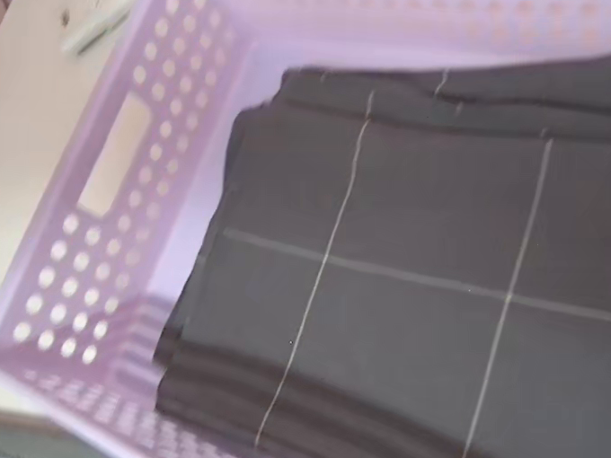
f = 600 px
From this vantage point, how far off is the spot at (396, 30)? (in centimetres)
34.5 cm
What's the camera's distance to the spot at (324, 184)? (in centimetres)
32.9 cm
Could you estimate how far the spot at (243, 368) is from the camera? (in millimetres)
311 mm
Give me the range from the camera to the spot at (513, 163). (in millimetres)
281 mm
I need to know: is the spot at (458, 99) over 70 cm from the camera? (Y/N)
N
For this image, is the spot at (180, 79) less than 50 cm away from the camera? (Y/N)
Y
